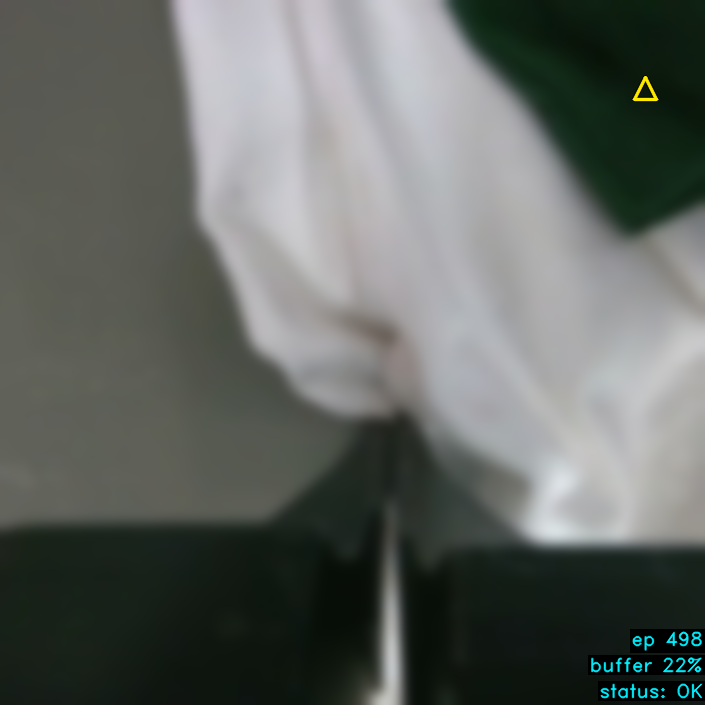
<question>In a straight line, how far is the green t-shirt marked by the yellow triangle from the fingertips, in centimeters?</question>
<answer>Roughly 9.5 cm</answer>
